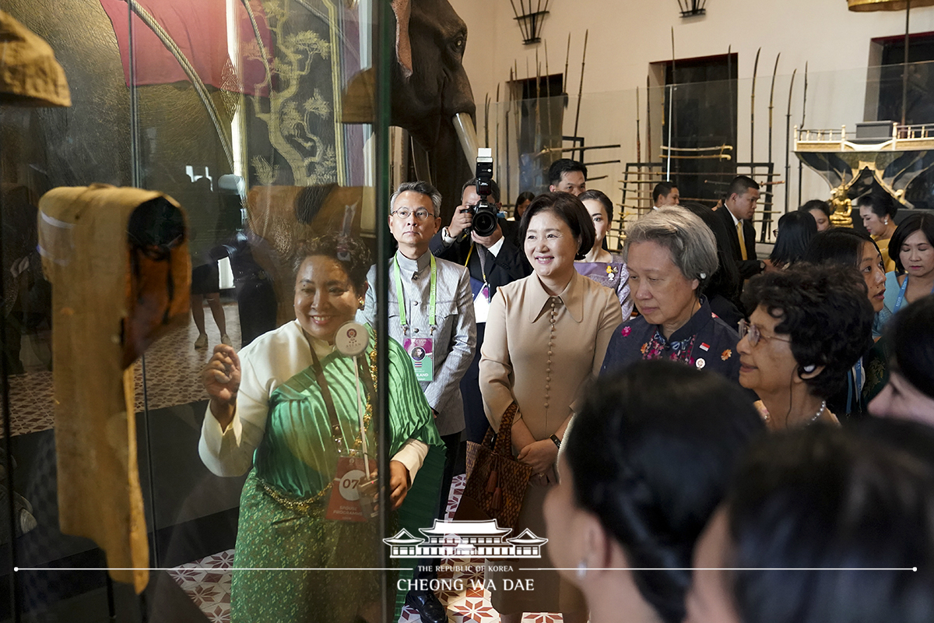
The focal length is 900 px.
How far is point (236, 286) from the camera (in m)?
1.486
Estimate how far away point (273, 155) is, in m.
1.475
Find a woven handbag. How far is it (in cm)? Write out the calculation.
Location: (494, 478)
Edge pixels: (487, 519), (510, 404)
Size in the image = sqrt((510 - 487)^2 + (519 - 404)^2) = 117 px
Physical size ≈ 26.6 cm
Depth = focal length * physical size / size in the image = 900 * 26.6 / 117 = 204.6 cm
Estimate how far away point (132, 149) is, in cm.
150.7
